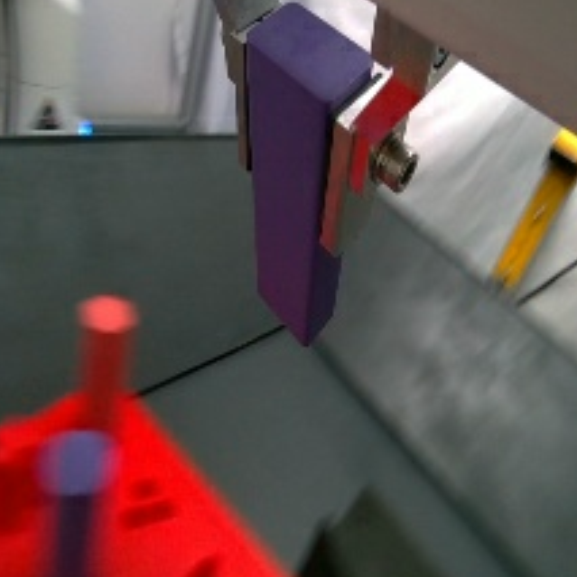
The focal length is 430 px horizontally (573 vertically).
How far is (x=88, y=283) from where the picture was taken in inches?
16.56

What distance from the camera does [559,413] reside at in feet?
1.721

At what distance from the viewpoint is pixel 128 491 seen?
334 mm

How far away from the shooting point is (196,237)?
1.699 feet

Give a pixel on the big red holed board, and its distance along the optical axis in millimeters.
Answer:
(125, 532), 314 millimeters

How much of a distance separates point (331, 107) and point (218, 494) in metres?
0.370

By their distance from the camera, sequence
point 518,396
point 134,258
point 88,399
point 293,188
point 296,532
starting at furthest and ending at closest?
point 518,396
point 134,258
point 296,532
point 88,399
point 293,188

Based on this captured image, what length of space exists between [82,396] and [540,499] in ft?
1.632

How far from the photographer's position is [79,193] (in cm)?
41.9

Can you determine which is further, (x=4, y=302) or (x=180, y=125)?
(x=180, y=125)

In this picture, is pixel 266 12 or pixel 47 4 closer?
pixel 266 12

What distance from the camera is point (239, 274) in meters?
0.565

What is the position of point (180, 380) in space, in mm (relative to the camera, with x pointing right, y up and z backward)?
(-127, -81, -495)

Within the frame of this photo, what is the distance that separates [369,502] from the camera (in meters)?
0.440

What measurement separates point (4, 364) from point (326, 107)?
37.3 cm

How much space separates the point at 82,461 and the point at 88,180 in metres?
0.269

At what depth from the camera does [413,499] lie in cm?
50.7

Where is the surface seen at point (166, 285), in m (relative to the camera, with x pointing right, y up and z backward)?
(-0.141, 0.003, -0.485)
